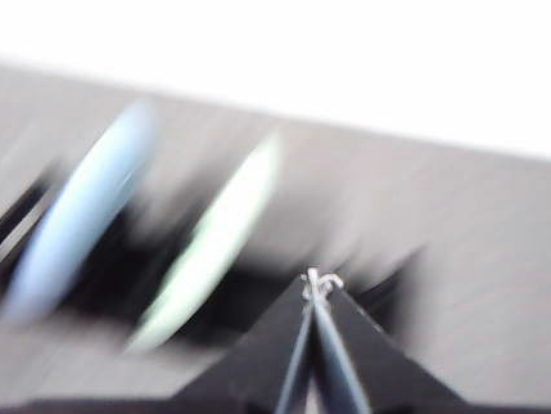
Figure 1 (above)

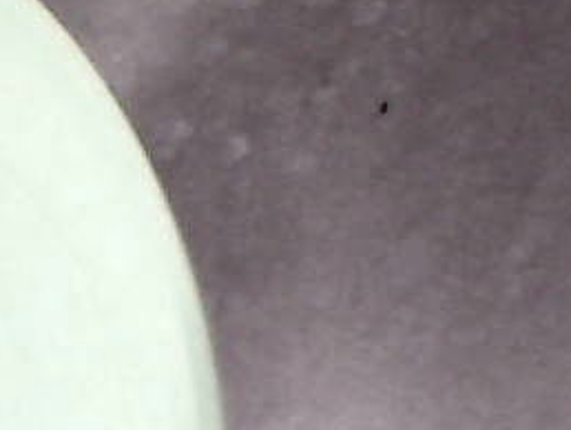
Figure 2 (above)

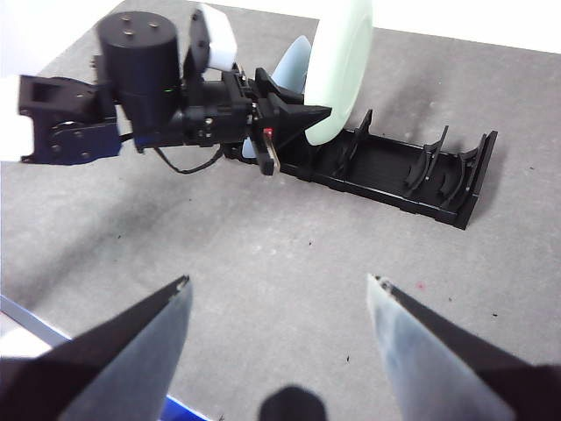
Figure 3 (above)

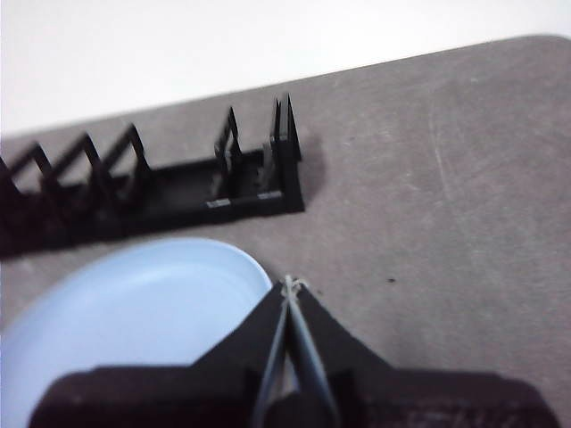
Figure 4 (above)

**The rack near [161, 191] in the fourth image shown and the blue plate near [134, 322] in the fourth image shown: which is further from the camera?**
rack

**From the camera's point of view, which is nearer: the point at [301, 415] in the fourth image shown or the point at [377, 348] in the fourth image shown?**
point at [301, 415] in the fourth image shown

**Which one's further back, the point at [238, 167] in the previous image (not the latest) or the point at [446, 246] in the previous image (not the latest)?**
point at [238, 167] in the previous image (not the latest)

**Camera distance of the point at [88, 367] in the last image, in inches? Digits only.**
10.9

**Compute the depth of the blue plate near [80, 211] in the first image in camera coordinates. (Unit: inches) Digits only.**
17.2

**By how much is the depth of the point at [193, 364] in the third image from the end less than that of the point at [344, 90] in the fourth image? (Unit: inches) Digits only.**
18.8

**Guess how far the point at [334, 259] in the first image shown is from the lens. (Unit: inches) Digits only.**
24.8

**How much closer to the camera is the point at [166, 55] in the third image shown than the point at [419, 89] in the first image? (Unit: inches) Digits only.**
16.4

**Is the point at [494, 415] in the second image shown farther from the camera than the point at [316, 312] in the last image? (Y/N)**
Y.

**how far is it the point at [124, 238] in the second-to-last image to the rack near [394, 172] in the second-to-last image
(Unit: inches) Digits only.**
16.9

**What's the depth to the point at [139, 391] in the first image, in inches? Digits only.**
21.1

